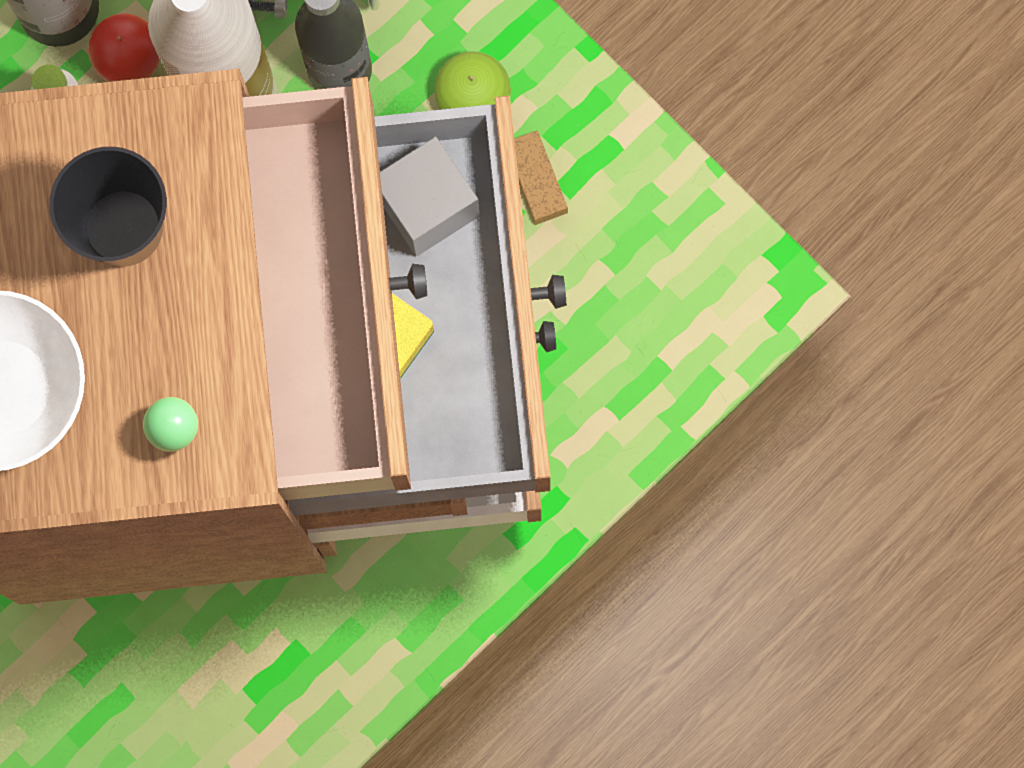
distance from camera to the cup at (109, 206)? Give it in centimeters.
217 cm
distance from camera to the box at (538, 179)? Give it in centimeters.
264 cm
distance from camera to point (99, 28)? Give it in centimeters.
264 cm
